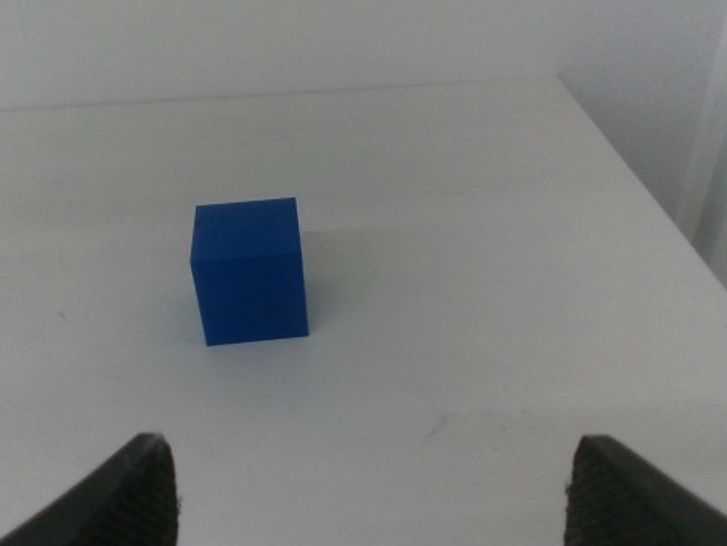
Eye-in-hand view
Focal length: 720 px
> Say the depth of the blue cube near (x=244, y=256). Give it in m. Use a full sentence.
The blue cube near (x=244, y=256) is at a depth of 0.326m.
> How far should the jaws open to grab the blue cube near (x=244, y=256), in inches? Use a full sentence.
Edge to edge, the blue cube near (x=244, y=256) spans 2.0in.
